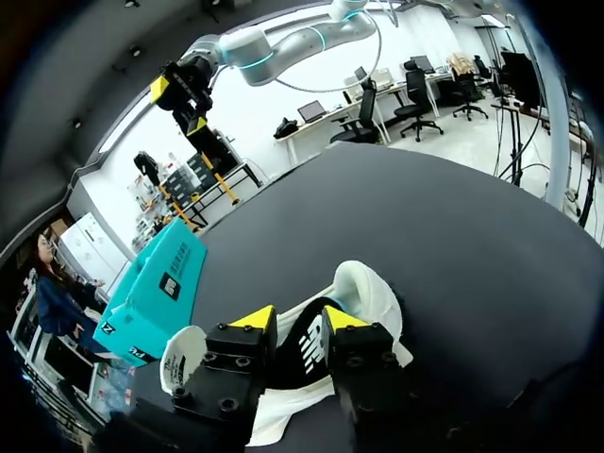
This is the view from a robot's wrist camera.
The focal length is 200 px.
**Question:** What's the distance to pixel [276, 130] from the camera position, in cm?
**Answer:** 265.0 centimetres.

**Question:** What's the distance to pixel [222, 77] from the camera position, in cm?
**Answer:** 213.6 centimetres.

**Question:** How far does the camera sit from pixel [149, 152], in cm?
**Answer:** 232.3 centimetres.

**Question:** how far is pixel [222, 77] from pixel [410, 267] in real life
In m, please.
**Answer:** 3.274 metres.

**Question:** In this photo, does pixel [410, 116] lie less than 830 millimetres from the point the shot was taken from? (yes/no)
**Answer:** No.

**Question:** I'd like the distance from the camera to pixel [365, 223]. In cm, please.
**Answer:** 34.2 centimetres.

